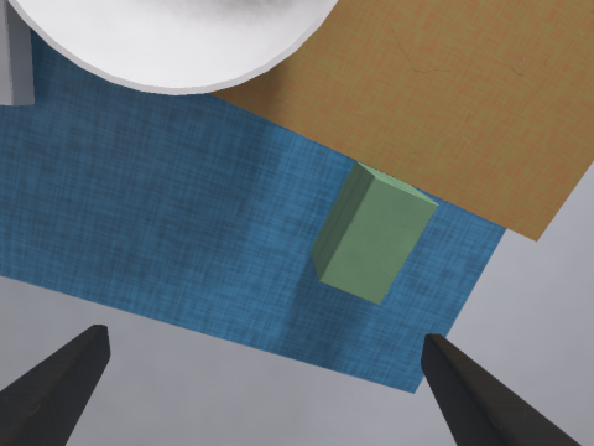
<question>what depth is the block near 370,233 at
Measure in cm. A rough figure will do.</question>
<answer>21 cm, roughly.</answer>
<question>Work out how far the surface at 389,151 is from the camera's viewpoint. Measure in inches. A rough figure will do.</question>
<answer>It's 10 in away.</answer>
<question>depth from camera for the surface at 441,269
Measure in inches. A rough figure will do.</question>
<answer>The depth is 11 in.</answer>
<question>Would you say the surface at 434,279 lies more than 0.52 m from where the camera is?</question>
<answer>nope</answer>
